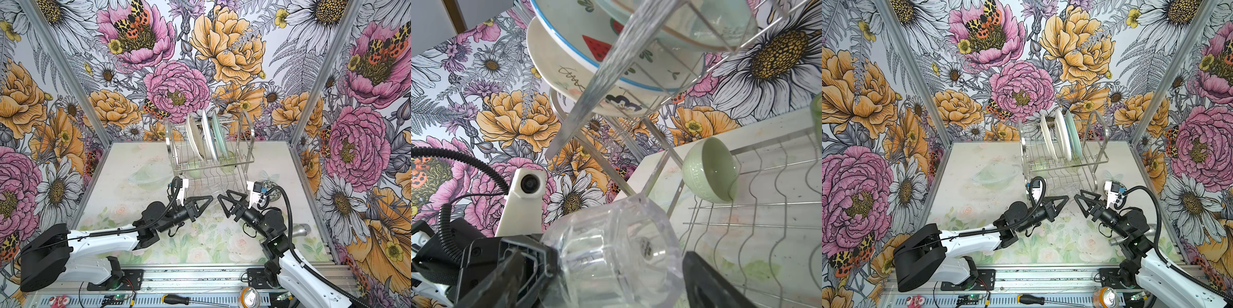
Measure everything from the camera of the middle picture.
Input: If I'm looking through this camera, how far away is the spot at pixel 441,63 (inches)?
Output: 25.6 in
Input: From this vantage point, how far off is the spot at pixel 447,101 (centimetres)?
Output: 63.7 cm
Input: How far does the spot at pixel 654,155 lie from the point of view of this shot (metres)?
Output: 0.872 m
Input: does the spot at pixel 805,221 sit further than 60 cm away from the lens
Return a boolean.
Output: false
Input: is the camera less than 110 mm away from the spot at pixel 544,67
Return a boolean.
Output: false
